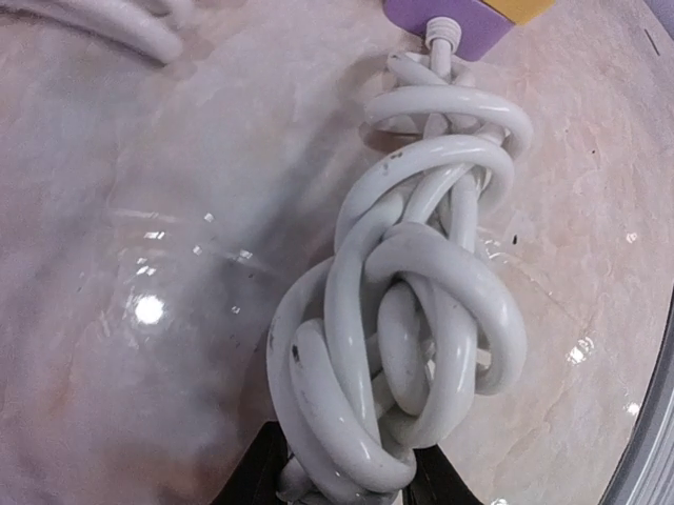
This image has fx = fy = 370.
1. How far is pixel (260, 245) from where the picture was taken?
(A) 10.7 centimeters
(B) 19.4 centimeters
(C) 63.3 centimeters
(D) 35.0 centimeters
(A)
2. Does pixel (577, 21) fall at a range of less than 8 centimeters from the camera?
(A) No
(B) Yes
(A)
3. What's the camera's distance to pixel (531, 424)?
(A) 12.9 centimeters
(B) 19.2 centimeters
(A)
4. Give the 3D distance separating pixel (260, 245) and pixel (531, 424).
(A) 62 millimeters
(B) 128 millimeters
(B)
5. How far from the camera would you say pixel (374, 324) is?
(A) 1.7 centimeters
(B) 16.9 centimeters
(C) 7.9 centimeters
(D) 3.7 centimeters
(C)
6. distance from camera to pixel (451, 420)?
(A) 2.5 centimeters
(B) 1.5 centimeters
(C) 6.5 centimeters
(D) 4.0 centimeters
(C)
